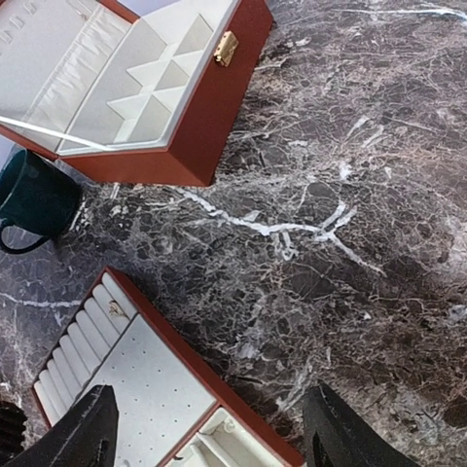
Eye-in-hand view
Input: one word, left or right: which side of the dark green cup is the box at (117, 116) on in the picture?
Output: right
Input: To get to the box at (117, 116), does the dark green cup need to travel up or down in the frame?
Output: up
